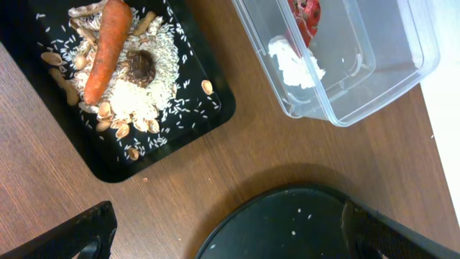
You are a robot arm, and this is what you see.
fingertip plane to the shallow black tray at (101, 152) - 0.178 m.
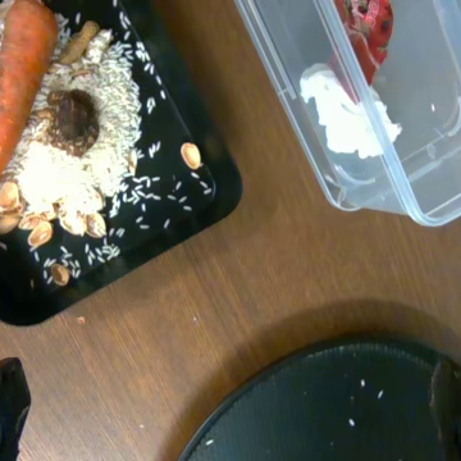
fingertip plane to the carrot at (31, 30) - 0.216 m.
